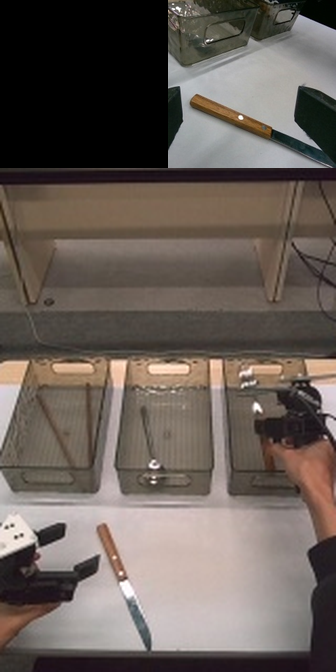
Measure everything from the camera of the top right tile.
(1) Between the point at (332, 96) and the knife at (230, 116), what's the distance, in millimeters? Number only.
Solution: 180
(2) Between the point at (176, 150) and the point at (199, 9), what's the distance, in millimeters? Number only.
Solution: 365
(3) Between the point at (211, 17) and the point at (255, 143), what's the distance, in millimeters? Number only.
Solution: 165
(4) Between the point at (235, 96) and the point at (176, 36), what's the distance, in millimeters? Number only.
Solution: 114
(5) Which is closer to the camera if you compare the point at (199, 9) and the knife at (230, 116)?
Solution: knife at (230, 116)
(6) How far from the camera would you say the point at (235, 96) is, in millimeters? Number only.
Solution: 206
